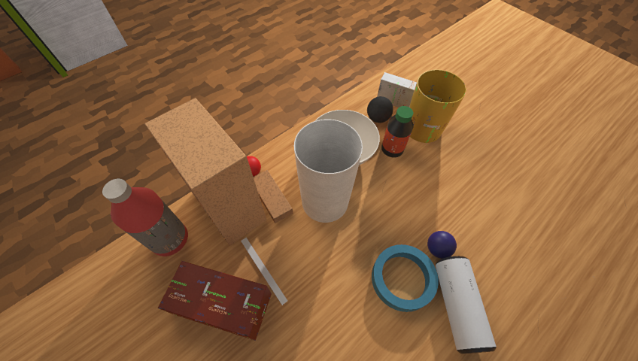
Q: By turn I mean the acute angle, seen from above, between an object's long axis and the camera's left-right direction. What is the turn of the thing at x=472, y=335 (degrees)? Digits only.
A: 87
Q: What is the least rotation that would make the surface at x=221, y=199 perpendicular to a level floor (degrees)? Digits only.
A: 0
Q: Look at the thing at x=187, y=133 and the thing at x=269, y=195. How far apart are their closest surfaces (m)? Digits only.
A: 0.01
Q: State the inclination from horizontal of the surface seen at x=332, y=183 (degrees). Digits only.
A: 89
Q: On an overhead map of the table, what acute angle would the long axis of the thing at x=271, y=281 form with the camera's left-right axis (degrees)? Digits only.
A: 53
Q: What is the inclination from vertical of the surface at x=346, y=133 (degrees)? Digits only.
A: 1
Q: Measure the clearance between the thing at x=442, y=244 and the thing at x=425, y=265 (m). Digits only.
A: 0.01
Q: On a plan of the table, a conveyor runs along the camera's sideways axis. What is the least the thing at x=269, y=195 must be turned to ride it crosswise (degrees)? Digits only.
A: 33
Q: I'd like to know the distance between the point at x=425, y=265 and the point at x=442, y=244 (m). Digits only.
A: 0.04
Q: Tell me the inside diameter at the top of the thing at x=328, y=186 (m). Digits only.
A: 0.10
